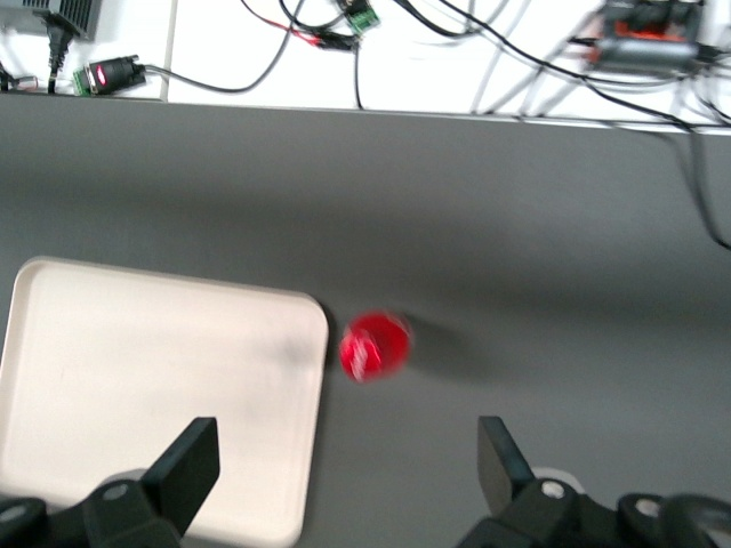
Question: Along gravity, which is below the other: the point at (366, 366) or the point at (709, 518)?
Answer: point at (366, 366)

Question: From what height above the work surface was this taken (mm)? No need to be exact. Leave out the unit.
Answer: 464

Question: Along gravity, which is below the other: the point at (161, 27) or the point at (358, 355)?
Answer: point at (161, 27)

